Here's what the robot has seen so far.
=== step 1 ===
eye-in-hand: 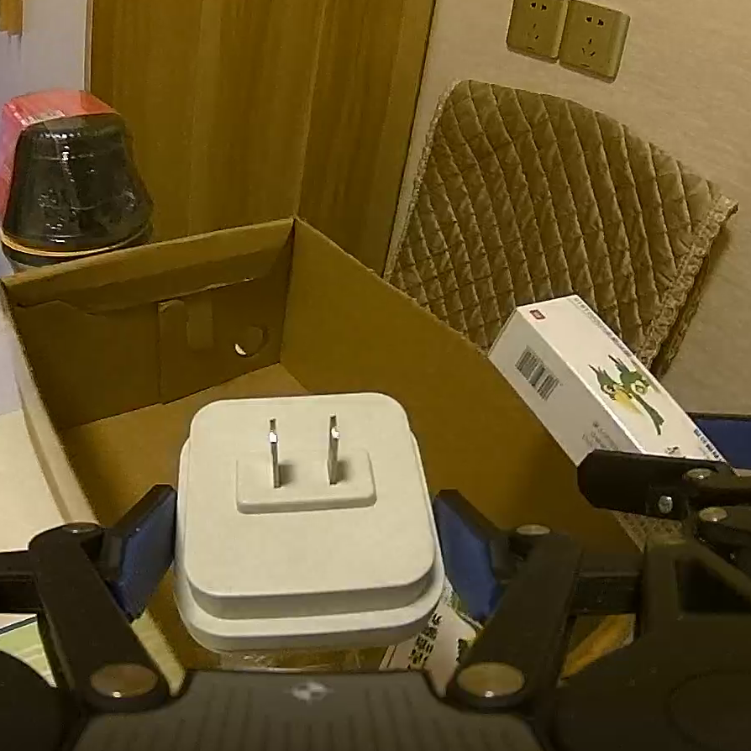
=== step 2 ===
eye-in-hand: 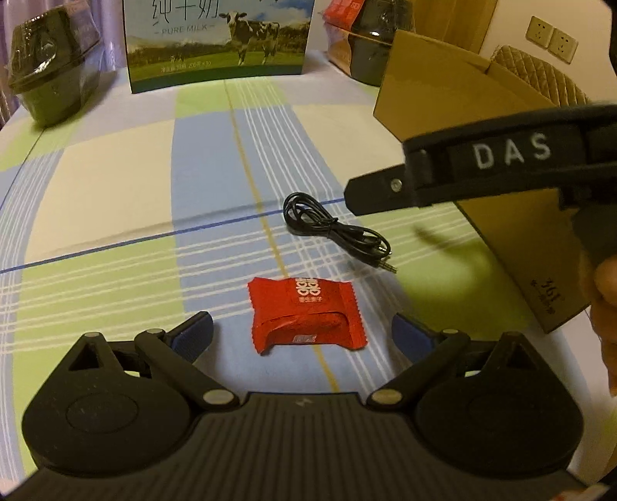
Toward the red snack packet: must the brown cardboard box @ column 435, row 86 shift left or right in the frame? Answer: left
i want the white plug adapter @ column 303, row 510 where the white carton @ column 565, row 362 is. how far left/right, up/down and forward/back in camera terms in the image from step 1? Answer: right by 8.6 cm, up by 3.0 cm and forward by 6.6 cm
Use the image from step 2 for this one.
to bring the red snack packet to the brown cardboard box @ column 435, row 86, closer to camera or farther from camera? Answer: farther
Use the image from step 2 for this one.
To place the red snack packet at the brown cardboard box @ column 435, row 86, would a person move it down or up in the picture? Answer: up
